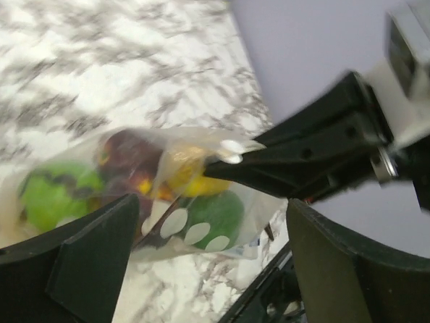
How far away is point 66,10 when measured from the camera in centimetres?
44.7

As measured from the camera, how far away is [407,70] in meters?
0.158

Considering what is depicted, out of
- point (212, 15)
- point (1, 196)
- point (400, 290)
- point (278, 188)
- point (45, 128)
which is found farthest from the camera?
point (212, 15)

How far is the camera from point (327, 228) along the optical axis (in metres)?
0.097

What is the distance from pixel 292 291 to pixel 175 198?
1.704 feet

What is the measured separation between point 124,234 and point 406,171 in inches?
9.01

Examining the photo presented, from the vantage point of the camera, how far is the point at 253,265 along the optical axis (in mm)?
600

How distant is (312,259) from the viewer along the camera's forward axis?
0.104 meters

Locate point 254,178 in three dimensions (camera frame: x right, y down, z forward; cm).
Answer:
(3.3, 1.4, 23.7)

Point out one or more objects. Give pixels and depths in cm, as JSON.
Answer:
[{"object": "green striped toy ball", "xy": [49, 196], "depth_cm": 23.6}]

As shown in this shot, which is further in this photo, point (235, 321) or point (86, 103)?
point (235, 321)

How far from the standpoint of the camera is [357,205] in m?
0.820

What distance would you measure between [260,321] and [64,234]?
1.887 feet

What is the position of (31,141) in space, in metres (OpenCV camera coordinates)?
(-0.225, -0.024, 0.350)

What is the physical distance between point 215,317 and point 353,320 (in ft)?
1.546

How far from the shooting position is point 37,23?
404 millimetres

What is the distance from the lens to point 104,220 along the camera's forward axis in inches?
4.28

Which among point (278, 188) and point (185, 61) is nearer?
point (278, 188)
